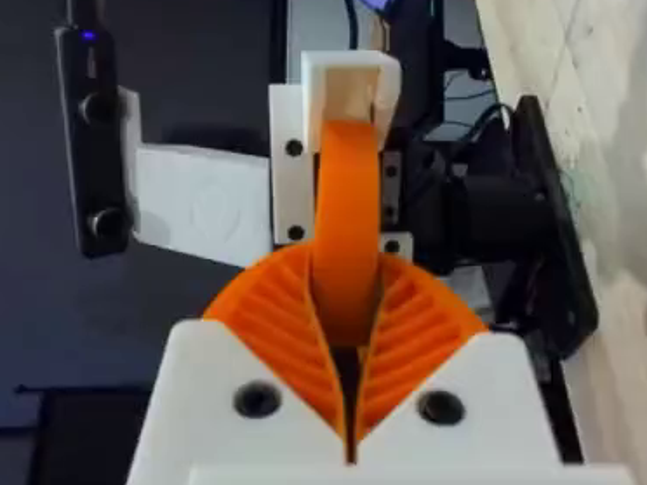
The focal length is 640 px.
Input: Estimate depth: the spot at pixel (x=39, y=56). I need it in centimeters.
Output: 210.1 cm
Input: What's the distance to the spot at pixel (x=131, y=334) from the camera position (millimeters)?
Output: 1862 mm
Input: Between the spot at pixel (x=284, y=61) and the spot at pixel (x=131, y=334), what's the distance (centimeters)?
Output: 103.0 cm
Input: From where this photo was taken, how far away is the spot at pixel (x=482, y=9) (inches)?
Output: 23.5 in
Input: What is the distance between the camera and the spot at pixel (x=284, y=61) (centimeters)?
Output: 216.8 cm
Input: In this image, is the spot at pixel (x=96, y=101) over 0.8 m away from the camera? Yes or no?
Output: no
